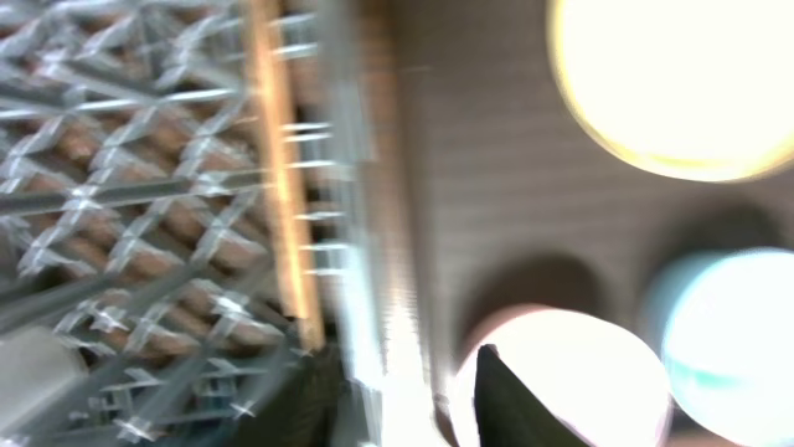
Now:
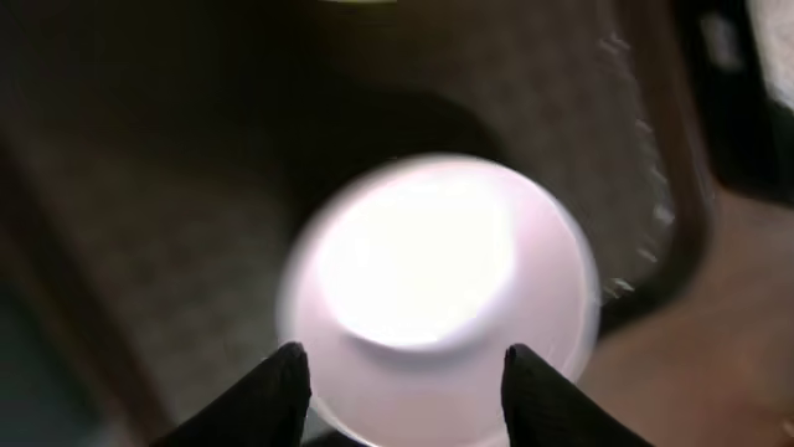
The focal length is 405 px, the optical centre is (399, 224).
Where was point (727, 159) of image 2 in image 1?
out of view
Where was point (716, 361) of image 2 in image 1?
out of view
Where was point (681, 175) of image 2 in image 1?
out of view
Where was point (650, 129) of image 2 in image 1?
out of view
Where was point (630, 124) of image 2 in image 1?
out of view
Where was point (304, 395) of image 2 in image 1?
on the gripper
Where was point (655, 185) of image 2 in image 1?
out of view
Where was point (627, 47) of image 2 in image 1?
out of view
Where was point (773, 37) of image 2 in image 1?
out of view
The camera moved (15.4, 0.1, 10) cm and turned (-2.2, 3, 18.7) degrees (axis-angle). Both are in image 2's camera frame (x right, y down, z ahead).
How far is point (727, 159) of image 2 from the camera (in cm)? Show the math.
Match in image 1: out of view, so can't triangulate
Depth ≈ 20.3 cm
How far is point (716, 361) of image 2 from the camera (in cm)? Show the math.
Match in image 1: out of view, so can't triangulate
Depth ≈ 23.6 cm
